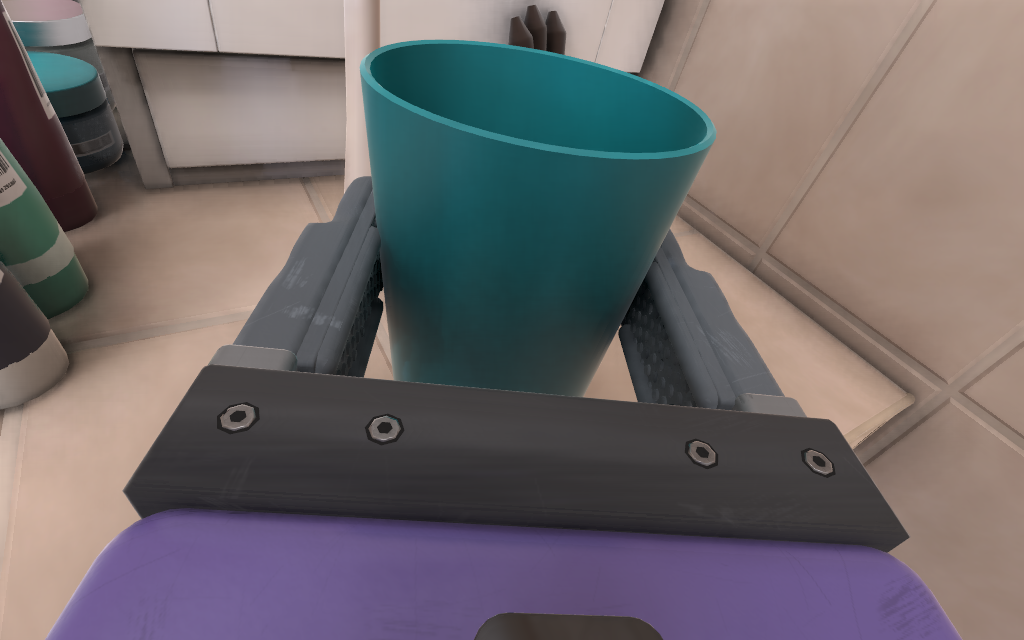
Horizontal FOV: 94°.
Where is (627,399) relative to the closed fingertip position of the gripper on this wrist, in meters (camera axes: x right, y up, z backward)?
(0.064, -0.070, -0.110)

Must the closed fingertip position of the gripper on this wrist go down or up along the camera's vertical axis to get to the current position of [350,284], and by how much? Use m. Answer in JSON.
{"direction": "down", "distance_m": 0.019}

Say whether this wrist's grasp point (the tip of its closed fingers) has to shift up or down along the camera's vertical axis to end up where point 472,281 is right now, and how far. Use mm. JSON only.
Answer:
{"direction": "down", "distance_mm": 18}

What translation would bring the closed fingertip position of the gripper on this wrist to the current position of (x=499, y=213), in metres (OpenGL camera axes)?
(-0.001, -0.007, 0.064)

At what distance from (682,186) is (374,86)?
63 mm

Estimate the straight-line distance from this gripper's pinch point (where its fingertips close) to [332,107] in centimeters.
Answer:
25.0

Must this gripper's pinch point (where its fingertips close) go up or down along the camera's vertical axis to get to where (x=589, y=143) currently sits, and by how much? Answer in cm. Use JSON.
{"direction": "up", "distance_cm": 2.8}

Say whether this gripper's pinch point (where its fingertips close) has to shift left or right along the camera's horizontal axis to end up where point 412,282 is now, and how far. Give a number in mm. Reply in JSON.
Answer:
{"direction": "left", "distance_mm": 22}

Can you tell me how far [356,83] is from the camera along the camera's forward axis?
0.726ft

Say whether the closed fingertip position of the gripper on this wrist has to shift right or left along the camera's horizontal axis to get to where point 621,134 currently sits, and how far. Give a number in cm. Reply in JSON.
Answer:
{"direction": "right", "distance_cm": 3.3}

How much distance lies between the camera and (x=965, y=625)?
12.41 inches

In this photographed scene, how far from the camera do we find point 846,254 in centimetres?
32.9

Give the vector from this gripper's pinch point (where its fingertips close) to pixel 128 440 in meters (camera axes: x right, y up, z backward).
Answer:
(-0.153, -0.075, -0.041)

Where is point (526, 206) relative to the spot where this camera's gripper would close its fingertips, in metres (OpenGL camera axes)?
(0.004, -0.006, 0.065)

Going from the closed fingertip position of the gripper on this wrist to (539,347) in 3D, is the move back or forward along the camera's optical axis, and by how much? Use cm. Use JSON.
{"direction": "back", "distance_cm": 3.9}

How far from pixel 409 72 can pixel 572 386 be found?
0.307 ft

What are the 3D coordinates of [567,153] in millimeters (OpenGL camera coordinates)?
(9, 28, -79)

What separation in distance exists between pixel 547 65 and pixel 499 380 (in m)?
0.093

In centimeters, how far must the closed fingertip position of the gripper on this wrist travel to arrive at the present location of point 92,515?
17.8

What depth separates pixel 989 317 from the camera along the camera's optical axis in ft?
0.894
